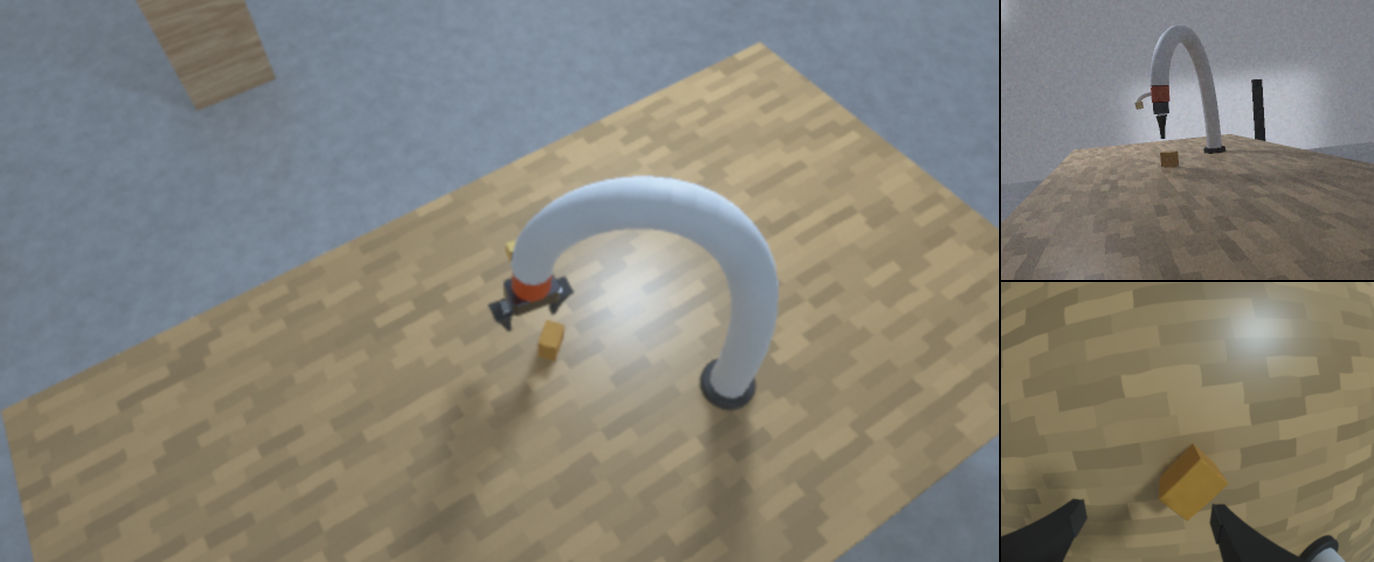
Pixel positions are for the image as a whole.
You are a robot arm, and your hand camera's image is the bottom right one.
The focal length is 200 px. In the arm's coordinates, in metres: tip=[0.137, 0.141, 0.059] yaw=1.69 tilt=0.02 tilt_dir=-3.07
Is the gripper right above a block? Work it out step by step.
Block: pixel (1190, 482)
Going straight down, the gripper lands at: (1155, 458)
Error right in the image ≈ 0.031 m
Error up in the image ≈ -0.005 m
Image right, in the arm's axes = (cos(yaw), sin(yaw)) = (cos(1.69), sin(1.69)) = (-0.119, 0.993)
Image up, in the arm's axes = (-sin(yaw), cos(yaw)) = (-0.993, -0.119)
Move = error right · image right + error up · image up = 0.031 · (-0.119, 0.993) + (-0.005) · (-0.993, -0.119) = (0.001, 0.031) m
Target = tip + move = (0.137, 0.141) + (0.001, 0.031) = (0.138, 0.172) m
Distance to move = √(0.001² + 0.031²) = 0.031 m
Lined up (within 0.02 m)? 0.031 ≥ 0.02, so no
